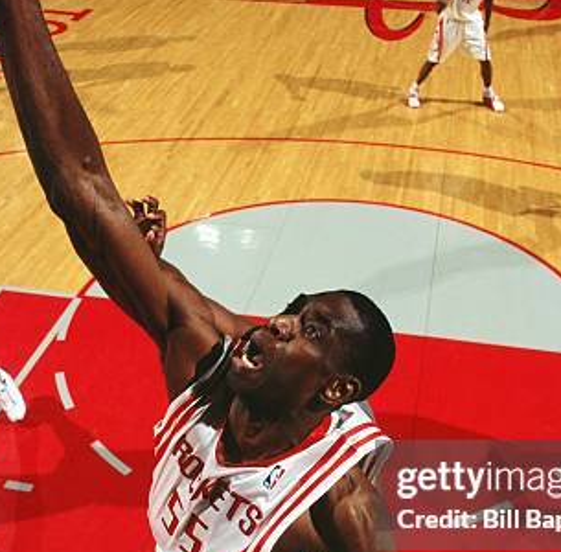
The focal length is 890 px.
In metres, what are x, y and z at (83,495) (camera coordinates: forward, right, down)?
(4.09, -0.91, 1.02)

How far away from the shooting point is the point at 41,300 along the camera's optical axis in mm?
5456

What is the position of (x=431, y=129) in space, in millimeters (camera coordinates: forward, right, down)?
(7858, 1317, -1272)

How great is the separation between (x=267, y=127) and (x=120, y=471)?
4.33 metres

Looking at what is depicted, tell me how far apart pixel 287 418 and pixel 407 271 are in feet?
12.6

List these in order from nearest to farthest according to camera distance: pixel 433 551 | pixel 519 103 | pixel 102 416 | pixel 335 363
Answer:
pixel 335 363, pixel 433 551, pixel 102 416, pixel 519 103

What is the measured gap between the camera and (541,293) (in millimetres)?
5523

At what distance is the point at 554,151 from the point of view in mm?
7468

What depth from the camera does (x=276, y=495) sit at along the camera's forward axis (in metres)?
1.95

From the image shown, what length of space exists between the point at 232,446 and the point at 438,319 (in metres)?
3.39

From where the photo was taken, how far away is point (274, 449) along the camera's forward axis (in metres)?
2.04

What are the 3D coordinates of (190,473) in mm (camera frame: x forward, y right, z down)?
(2086, -212, 467)

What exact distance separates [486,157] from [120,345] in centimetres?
369

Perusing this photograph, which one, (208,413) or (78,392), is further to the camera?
(78,392)

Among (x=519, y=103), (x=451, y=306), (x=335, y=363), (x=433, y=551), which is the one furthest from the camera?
(x=519, y=103)

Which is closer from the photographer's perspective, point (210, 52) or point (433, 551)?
point (433, 551)

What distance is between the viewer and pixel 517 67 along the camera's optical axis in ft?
30.6

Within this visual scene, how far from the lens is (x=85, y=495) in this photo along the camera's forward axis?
13.4 ft

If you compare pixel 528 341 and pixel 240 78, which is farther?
pixel 240 78

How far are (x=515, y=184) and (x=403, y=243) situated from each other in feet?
4.49

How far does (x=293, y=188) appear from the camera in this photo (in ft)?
22.3

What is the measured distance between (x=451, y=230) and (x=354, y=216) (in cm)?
70

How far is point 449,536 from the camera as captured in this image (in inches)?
154
